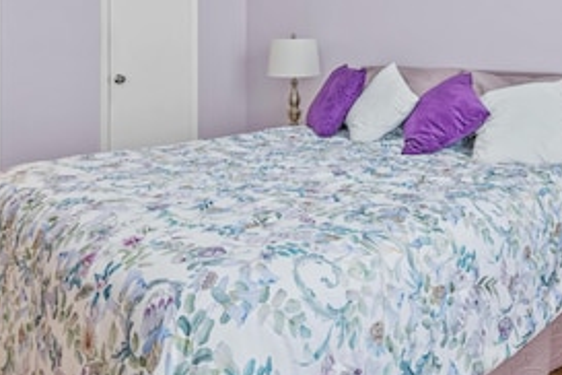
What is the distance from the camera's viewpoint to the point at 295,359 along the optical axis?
1.20 m

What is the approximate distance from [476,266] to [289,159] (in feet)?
3.58

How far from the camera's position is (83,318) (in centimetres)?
138

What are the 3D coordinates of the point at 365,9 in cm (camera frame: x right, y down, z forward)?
(56, -118, 371)

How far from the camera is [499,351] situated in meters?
1.69

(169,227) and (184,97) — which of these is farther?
(184,97)

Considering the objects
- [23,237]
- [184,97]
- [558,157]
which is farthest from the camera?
[184,97]

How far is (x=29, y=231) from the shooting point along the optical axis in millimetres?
1723

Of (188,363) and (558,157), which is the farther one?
(558,157)

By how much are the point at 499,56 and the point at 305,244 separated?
6.87ft

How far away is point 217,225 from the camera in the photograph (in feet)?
5.13

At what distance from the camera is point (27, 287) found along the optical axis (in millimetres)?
1671

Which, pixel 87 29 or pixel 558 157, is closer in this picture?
pixel 558 157

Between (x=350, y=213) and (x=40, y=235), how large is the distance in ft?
2.76

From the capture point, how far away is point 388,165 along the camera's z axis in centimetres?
235

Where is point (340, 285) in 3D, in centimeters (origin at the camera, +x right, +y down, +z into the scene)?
(13, 20, 130)

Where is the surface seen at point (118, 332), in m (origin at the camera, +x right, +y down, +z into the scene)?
(-0.32, 0.28, 1.26)

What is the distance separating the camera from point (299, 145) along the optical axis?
9.49 ft

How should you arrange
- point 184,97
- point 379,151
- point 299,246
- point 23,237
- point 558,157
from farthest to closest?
point 184,97 → point 379,151 → point 558,157 → point 23,237 → point 299,246

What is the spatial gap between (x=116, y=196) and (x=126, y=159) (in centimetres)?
62

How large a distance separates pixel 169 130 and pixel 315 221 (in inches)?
123

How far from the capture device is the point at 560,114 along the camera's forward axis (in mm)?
2373

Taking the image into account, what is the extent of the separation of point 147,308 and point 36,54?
3.13 meters
